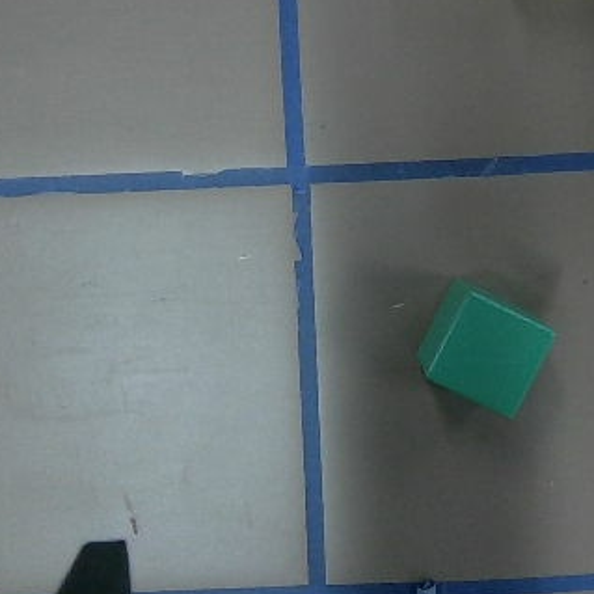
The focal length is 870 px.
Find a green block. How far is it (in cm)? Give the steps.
Position in the image: (486, 347)
Endpoints: (459, 395), (508, 303)
Size in pixels = √((508 − 459)² + (395 − 303)²) = 104 px
Actual size ≈ 5.5 cm
Depth = focal length × actual size / size in pixels = 870 × 5.5 / 104 = 46.0 cm
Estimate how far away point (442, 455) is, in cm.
50.3
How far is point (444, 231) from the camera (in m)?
0.481
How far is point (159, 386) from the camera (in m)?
0.497
